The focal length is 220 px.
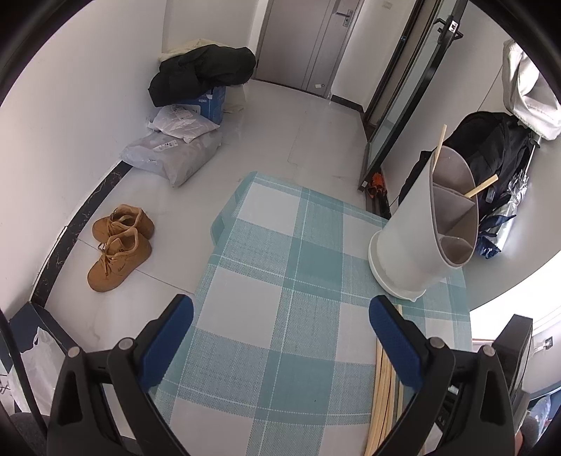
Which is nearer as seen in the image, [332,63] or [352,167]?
[352,167]

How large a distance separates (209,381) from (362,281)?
0.214 meters

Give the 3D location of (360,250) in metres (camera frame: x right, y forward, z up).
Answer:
(0.113, 0.289, -0.016)

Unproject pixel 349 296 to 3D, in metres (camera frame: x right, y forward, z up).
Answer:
(0.083, 0.245, -0.069)

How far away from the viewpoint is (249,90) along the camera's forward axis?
1598mm

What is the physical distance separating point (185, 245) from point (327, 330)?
599mm

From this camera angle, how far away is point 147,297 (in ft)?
1.815

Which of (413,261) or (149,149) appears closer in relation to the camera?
(413,261)

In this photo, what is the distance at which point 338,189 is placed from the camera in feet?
3.362

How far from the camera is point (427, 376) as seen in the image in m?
0.048

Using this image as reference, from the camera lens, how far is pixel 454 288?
11.43 inches

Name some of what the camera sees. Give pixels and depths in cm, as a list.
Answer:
- dark jacket [203, 70]: 64.8 cm
- holder [414, 246]: 19.6 cm

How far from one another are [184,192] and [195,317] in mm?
733

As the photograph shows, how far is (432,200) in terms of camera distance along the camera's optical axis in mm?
165

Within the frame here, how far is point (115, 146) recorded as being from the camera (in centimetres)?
65.6

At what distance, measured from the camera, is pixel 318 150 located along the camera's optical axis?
1.202 m

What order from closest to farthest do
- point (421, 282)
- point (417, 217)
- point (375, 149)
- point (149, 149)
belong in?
point (417, 217) < point (421, 282) < point (149, 149) < point (375, 149)

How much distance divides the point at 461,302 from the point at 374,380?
0.244 meters
